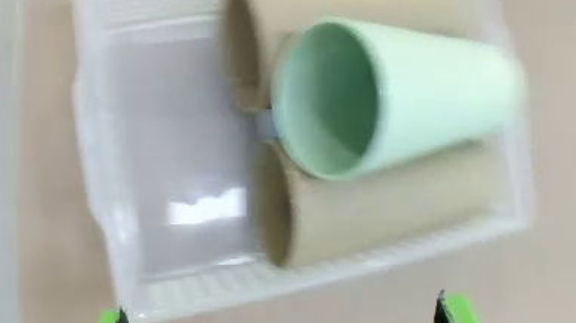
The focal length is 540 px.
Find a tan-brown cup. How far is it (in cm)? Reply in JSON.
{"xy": [311, 220], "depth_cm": 30.9}
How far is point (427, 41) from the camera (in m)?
0.291
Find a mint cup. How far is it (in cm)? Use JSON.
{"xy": [410, 77], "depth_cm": 25.9}
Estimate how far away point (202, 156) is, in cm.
38.5
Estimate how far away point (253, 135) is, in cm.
39.5
